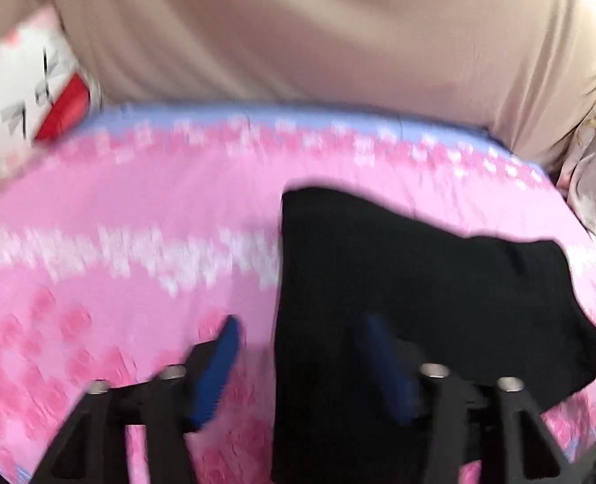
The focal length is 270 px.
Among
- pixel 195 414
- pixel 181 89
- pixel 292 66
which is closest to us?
pixel 195 414

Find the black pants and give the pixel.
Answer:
(415, 309)

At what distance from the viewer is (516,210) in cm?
36.7

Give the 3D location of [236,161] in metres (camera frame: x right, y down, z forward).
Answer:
(-0.087, -0.114, 0.369)

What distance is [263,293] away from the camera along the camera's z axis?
0.22m

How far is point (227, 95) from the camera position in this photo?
1.649ft

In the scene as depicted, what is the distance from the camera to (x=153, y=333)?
18.2 centimetres

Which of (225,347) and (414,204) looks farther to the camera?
(414,204)

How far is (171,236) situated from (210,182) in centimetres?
10.0

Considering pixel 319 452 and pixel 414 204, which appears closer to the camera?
pixel 319 452

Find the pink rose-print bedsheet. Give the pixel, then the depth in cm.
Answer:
(127, 242), 24.4 cm

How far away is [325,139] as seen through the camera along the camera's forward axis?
17.55 inches

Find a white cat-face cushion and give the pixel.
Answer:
[25, 105]

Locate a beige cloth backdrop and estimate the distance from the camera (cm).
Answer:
(304, 29), 34.9 cm

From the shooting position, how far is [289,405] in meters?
0.15

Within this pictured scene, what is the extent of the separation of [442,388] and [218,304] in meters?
0.18

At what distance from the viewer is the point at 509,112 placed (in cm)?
45.8

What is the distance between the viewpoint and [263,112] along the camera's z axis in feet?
1.71

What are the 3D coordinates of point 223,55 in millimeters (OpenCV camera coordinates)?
(-143, -354, 415)

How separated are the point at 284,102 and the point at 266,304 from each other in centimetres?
46.2

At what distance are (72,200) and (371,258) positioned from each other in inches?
15.43
